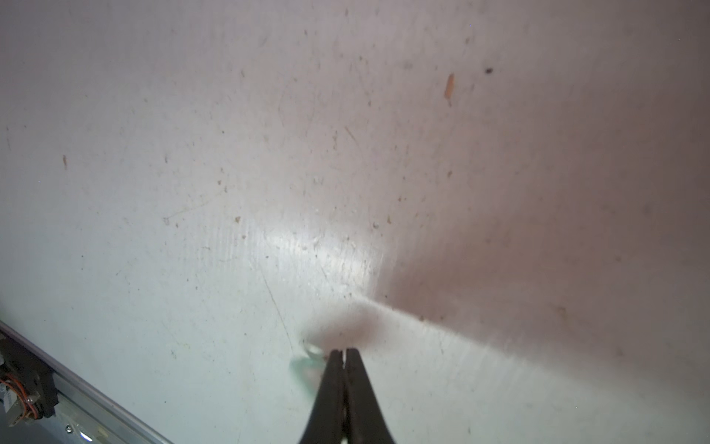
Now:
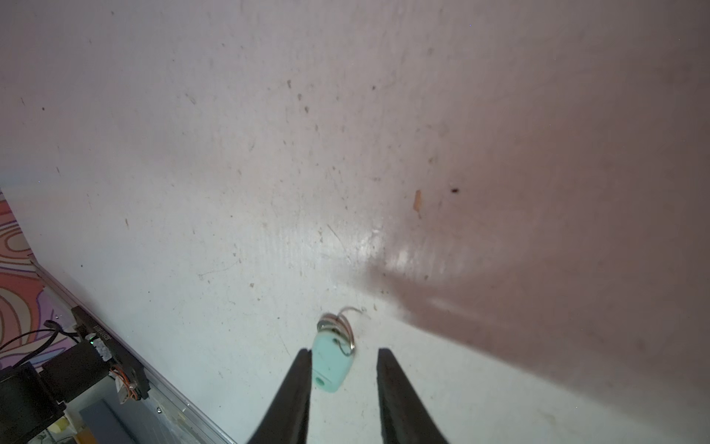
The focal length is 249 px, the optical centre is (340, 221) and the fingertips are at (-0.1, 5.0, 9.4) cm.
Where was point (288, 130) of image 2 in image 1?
[313, 17]
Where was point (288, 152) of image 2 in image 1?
[309, 43]
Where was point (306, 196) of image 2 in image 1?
[324, 95]
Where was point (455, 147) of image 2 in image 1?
[493, 25]
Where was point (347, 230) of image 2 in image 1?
[367, 130]
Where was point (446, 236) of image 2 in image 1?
[475, 123]
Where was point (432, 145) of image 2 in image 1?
[470, 24]
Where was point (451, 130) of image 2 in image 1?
[492, 5]
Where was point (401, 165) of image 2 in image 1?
[436, 49]
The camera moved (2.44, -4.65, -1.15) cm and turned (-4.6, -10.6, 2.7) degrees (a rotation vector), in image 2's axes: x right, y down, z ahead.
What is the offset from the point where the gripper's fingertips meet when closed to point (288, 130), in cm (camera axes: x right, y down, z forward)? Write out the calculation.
Same point in image 1: (313, 17)
Lens distortion: small
With the camera's turn undone = (313, 17) rotated by (4.6, 10.6, -2.7) degrees = (348, -17)
Shift in y = -17 − 130 = -147 px
Pixels from centre = -17 − 221 = -238 px
Depth = (focal length × move down − pixels from centre × move ahead) / shift = (249 × (-4.65) − (-238) × (-1.15)) / (-147) = (-1157.85 − 273.7) / (-147) = -1431.55 / (-147) = 9.7 cm
Right of the camera ≈ -2.0 cm
Down from the camera ≈ -3.4 cm
From the fingertips = (right, down, depth) − fingertips = (-2.0, -3.4, 9.7) − (-0.1, 5.0, 9.4) = (-1.9, -8.4, 0.3) cm
Between the fingers? no
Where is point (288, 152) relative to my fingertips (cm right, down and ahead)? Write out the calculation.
Same point in image 1: (309, 43)
Lens distortion: small
With the camera's turn undone = (309, 43) rotated by (4.6, 10.6, -2.7) degrees = (345, 13)
Shift in y = 13 − 152 = -139 px
Pixels from centre = 13 − 221 = -208 px
Depth = (focal length × move down − pixels from centre × move ahead) / shift = (249 × (-4.65) − (-208) × (-1.15)) / (-139) = (-1157.85 − 239.2) / (-139) = -1397.05 / (-139) = 10.1 cm
Right of the camera ≈ -2.1 cm
Down from the camera ≈ -2.6 cm
From the fingertips = (right, down, depth) − fingertips = (-2.1, -2.6, 10.1) − (-0.1, 5.0, 9.4) = (-2.0, -7.6, 0.7) cm
Between the fingers? no
